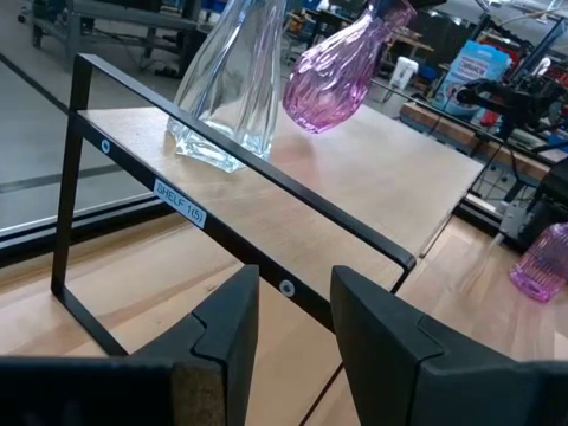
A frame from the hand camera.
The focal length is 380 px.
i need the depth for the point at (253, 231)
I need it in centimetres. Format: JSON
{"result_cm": 17.8}
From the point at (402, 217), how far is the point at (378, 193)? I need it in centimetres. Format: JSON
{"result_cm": 2.8}
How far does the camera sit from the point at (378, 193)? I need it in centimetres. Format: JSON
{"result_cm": 27.2}
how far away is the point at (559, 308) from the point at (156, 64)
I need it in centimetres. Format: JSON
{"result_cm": 370.6}
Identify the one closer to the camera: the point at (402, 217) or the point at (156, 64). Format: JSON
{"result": "point at (402, 217)"}
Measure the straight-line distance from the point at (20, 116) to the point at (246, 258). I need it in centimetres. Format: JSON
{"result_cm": 255.3}
